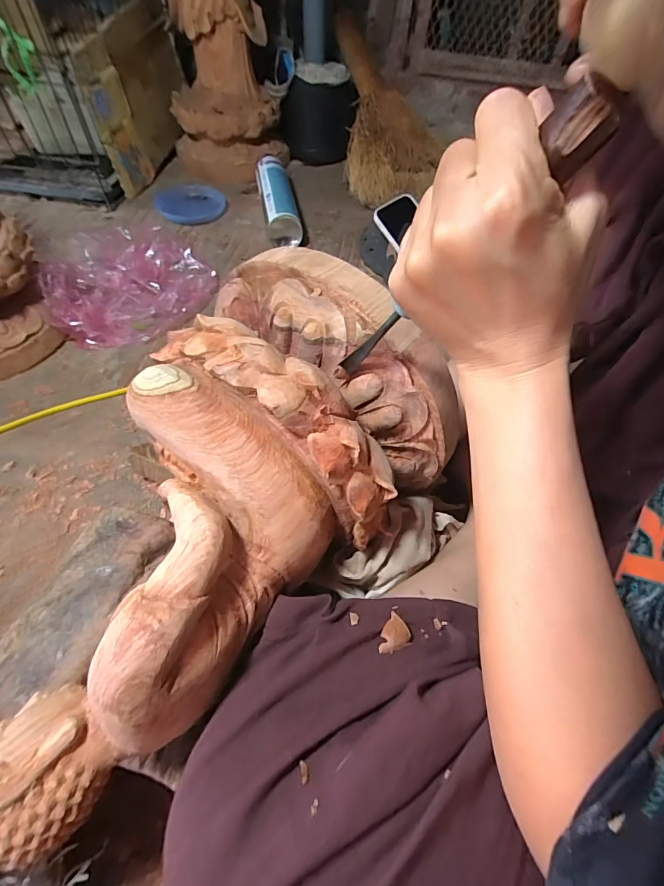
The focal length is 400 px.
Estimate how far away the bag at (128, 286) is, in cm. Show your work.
Opposite edges: (39, 283), (219, 283)
Physical size ~ 28.1 cm
Apparent size = 219 - 39 = 180 px
Depth = focal length * physical size / apparent size = 400 * 28.1 / 180 = 62.4 cm
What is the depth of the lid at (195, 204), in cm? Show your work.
Opposite edges: (153, 204), (228, 204)
Physical size ~ 15.4 cm
Apparent size = 228 - 153 = 75 px
Depth = focal length * physical size / apparent size = 400 * 15.4 / 75 = 82.1 cm
